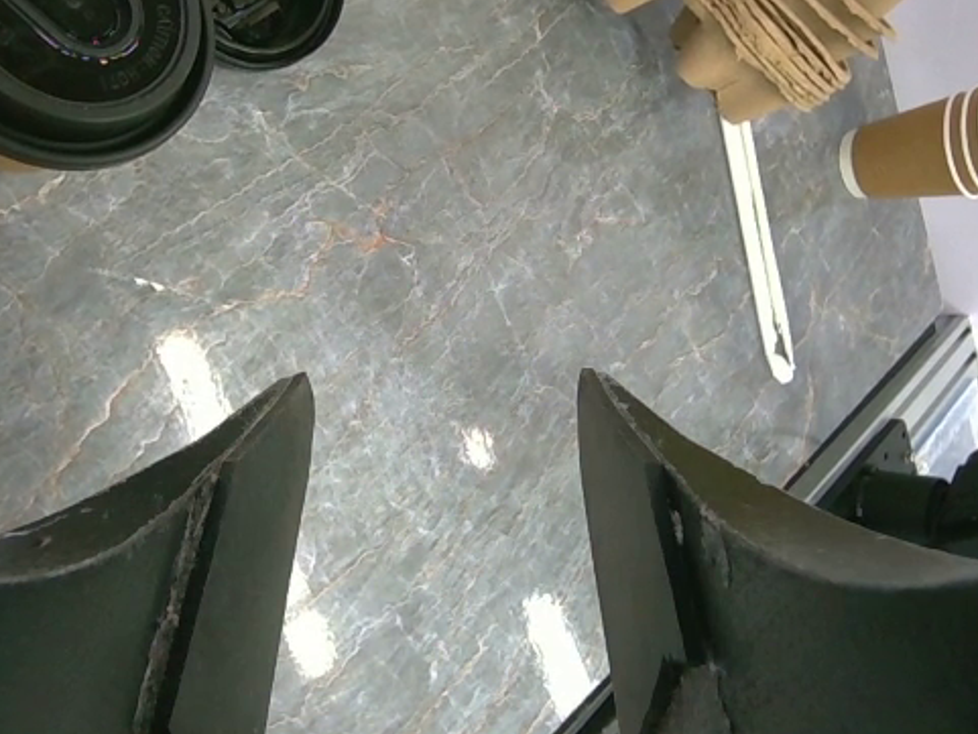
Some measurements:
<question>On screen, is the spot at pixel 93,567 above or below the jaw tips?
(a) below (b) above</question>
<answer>(a) below</answer>
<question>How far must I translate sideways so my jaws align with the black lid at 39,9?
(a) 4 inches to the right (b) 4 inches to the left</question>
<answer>(b) 4 inches to the left</answer>
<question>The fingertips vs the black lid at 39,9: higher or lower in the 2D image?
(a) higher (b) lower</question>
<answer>(b) lower</answer>
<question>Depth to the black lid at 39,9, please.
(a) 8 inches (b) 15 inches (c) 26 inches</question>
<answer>(a) 8 inches</answer>
